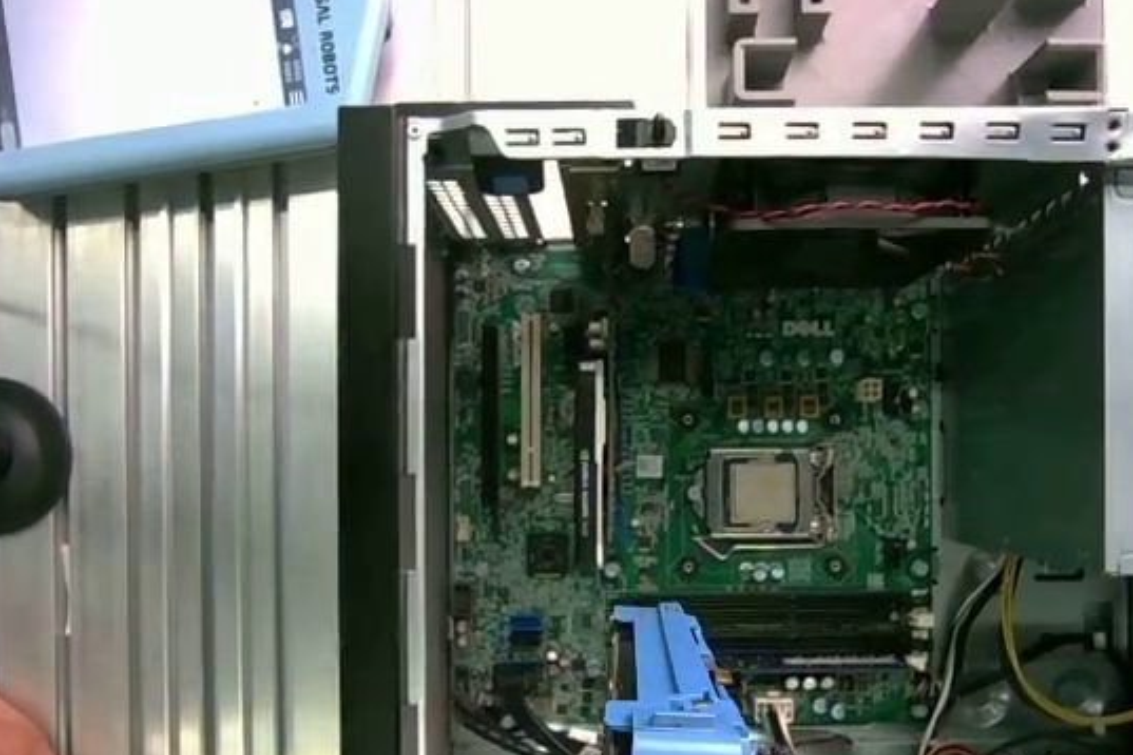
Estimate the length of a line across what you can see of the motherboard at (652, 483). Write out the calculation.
Actual size ≈ 24.2 cm
Edge pixels: (455, 481), (932, 486)
Size in the image = √((932 − 455)² + (486 − 481)²) = 477 px
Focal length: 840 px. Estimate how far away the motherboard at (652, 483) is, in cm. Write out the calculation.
Distance from the camera = focal length × actual size ÷ size in the image = 840 × 24.2 ÷ 477 = 42.6 cm
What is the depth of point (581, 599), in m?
0.423
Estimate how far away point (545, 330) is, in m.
0.422
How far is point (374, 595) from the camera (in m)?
0.269
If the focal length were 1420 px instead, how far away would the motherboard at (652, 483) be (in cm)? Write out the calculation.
Distance from the camera = focal length × actual size ÷ size in the image = 1420 × 24.2 ÷ 477 = 72.0 cm
